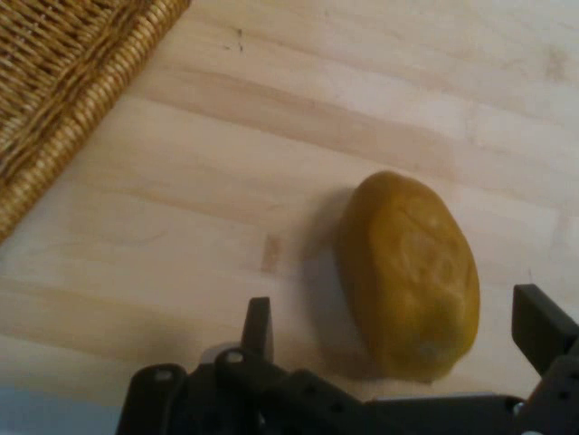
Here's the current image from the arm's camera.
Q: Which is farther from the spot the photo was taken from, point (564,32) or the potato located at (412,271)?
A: Point (564,32) is further away.
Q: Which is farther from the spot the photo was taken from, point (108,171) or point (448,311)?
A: Point (108,171) is further away.
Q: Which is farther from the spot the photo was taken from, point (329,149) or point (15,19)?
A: Point (329,149) is further away.
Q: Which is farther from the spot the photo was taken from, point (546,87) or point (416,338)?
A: Point (546,87) is further away.
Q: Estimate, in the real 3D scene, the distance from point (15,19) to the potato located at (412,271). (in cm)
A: About 19.9 centimeters, straight-line.
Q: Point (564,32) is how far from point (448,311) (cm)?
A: Best guess: 20.0 centimeters.
